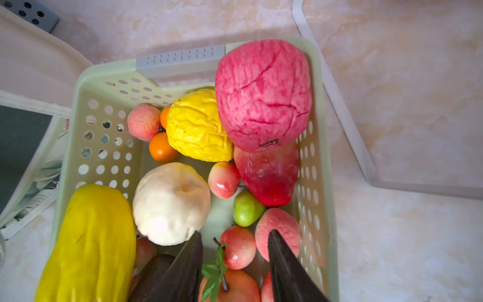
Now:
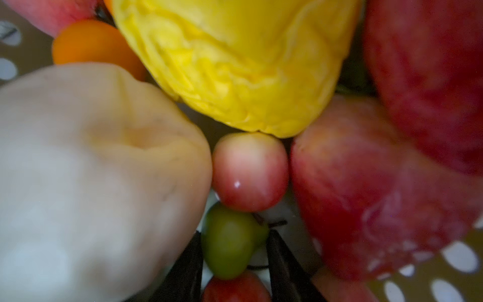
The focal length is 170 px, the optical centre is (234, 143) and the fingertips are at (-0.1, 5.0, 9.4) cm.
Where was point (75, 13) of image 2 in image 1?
[153, 132]
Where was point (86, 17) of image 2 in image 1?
[156, 132]
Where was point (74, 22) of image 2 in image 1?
[153, 135]
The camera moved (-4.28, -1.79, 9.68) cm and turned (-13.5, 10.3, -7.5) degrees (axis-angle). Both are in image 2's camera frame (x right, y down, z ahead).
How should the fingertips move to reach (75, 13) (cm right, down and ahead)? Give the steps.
Match in image 1: (153, 132)
Lens distortion: small, but non-square pixels can throw off triangulation
Depth by eye ≈ 7.4 cm
Right of the camera ≈ -7.0 cm
Down from the camera ≈ -5.4 cm
From the fingertips = (right, down, depth) - fingertips = (-7.0, -5.4, 7.4) - (-0.1, 5.0, 9.4) = (-6.9, -10.4, -2.0) cm
Is that point where the fingertips would close? no
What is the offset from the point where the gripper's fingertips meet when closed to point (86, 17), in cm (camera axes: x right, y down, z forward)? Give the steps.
Match in image 1: (156, 132)
Lens distortion: small, but non-square pixels can throw off triangulation
Depth by eye ≈ 7.6 cm
Right of the camera ≈ -6.7 cm
Down from the camera ≈ -5.3 cm
From the fingertips = (right, down, depth) - fingertips = (-6.7, -5.3, 7.6) - (-0.1, 5.0, 9.4) = (-6.6, -10.3, -1.8) cm
Is that point where the fingertips would close? no
